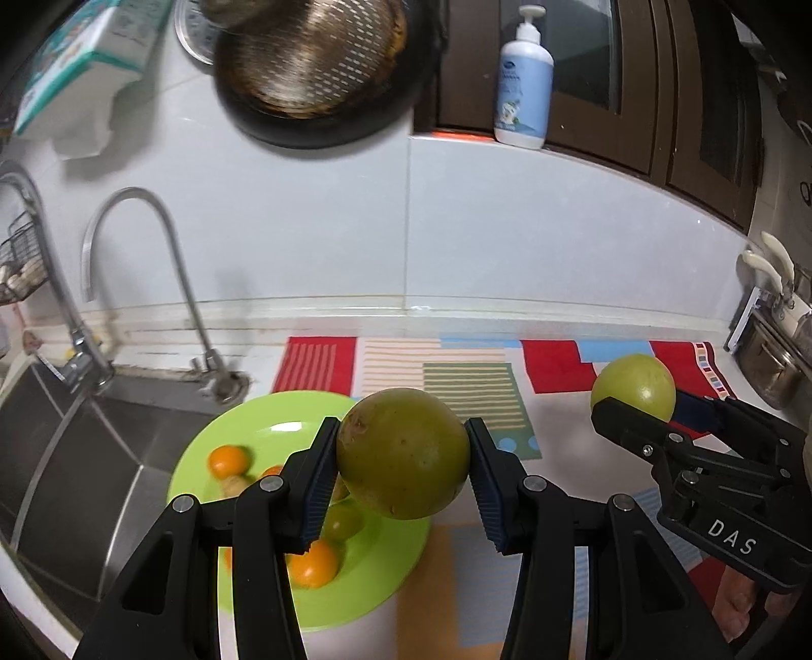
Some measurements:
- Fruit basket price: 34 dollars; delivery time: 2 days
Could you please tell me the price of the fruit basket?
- The fruit basket costs 34 dollars.
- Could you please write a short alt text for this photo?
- A black gripper holds a round green fruit in a kitchen, above a plate of fruit beside a sink.
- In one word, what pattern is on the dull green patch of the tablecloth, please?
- Stripes
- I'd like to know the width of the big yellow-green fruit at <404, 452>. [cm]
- 4.2 cm
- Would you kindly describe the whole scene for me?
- This is a kitchen counter with a metal sink on the left and a colourful patchwork-style cloth on the right. Two black grippers each hold a round green fruit, and a bright green plate of fruit sits on the counter. A dark pan hangs on the white tiled wall, near a blue pump bottle and dark brown cabinets.
